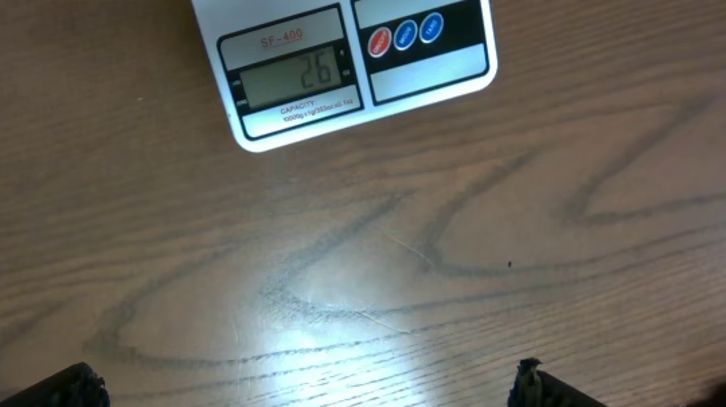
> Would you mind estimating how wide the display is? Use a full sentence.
The display is roughly 0.020 m across.
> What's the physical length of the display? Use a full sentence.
The longest visible dimension of the display is 0.051 m.
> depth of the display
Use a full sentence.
The range from the camera to the display is 0.234 m.
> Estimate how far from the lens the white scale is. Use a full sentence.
Relative to the camera, the white scale sits at a depth of 0.234 m.
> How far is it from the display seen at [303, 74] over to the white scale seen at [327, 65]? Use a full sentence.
Taking depth into account, the display seen at [303, 74] and the white scale seen at [327, 65] are 0.014 m apart.
